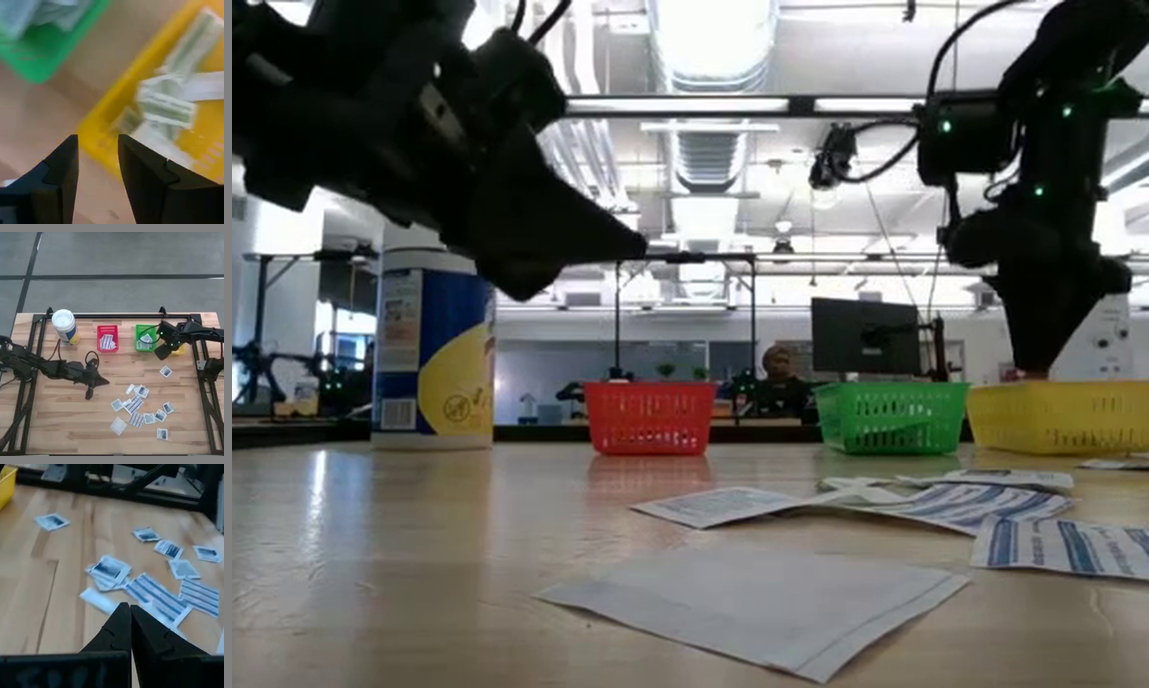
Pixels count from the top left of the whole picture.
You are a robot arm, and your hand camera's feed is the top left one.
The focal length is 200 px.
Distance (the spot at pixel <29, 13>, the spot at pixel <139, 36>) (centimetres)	8.6
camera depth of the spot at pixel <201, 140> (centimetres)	18.5
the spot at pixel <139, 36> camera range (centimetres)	16.6
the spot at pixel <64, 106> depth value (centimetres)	16.8
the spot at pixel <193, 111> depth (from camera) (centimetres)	17.6
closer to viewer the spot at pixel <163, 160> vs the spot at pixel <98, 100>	spot at pixel <163, 160>
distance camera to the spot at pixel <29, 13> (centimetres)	12.2
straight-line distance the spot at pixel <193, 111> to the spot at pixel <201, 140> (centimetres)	2.8
